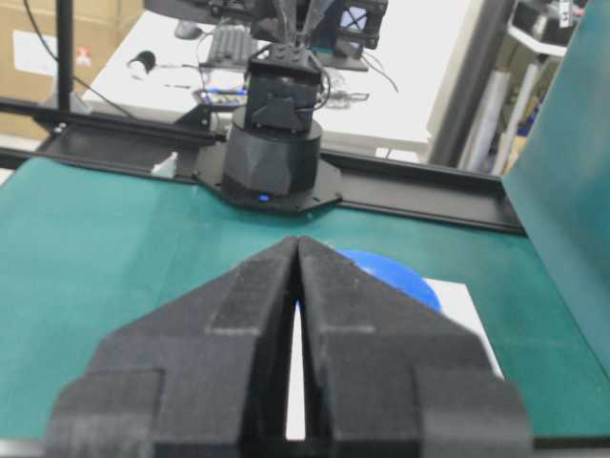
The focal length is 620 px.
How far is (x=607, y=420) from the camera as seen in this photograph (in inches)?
18.34

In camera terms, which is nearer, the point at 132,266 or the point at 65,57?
the point at 132,266

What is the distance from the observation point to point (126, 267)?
0.527 m

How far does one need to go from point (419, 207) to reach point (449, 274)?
129 millimetres

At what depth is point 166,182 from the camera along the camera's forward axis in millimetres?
664

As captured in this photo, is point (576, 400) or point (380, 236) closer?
point (576, 400)

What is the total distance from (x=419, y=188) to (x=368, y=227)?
0.408ft

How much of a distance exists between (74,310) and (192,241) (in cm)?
13.0

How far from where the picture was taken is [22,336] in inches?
17.50

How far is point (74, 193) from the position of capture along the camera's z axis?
0.634 m

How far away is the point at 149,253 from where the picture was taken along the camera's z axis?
54.7 centimetres

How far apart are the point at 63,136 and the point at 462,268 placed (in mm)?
488

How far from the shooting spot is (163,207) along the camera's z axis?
618 millimetres

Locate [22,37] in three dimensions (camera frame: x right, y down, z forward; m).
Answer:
(-0.870, -0.624, 1.930)

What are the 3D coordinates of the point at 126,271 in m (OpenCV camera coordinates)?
(-0.147, 0.028, 0.521)

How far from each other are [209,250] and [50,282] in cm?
13.5

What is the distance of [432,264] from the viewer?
630 millimetres

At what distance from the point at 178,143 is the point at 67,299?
310mm

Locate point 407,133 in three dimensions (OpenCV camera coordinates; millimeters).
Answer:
(174, -172, 1015)

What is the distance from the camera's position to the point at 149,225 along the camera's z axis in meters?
0.588

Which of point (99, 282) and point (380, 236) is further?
point (380, 236)
